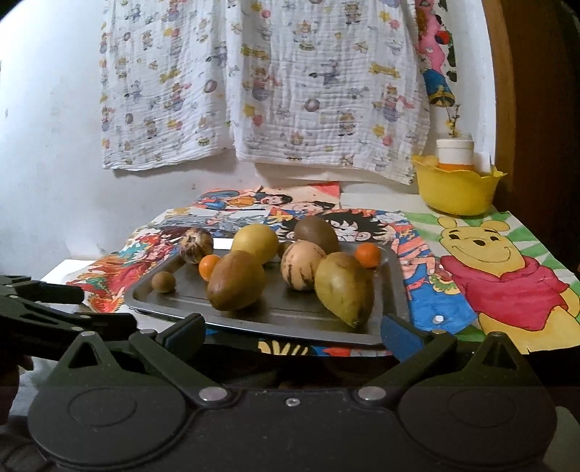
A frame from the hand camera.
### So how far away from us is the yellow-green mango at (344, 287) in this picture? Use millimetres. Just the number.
224

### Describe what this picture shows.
A black gripper is in front of a dark tray of fruit-like and rounded items on a table with a cartoon-print covering, with a patterned curtain and a yellow bucket behind it.

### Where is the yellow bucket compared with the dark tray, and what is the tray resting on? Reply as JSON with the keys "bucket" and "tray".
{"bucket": "behind the tray, to the right", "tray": "on a colorful cartoon-print covering"}

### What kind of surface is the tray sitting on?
A table with a colorful cartoon-print covering

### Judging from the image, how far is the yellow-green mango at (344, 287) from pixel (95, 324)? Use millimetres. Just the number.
191

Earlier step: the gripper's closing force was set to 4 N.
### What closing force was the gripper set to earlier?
4 N

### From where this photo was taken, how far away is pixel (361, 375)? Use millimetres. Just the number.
197

